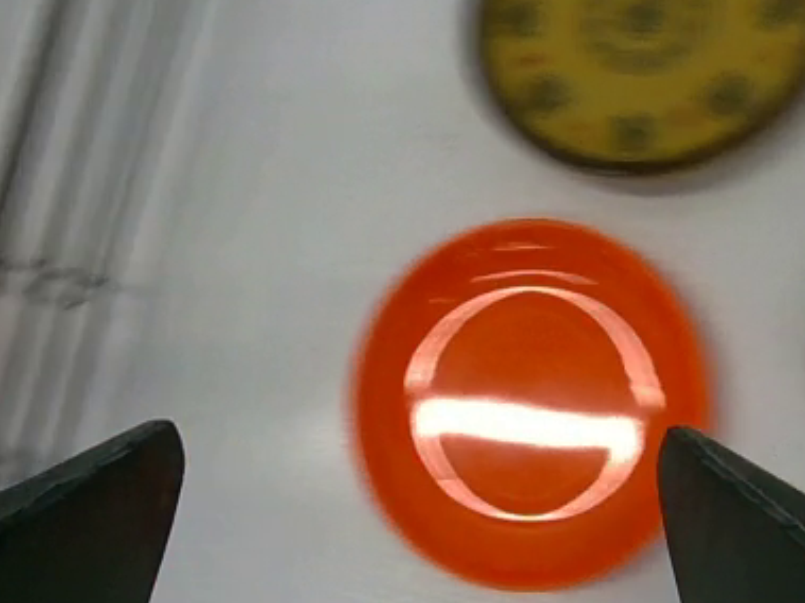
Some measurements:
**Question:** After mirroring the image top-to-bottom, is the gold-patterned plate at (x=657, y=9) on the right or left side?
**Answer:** Right

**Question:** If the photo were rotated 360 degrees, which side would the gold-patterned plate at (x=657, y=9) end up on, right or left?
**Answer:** Right

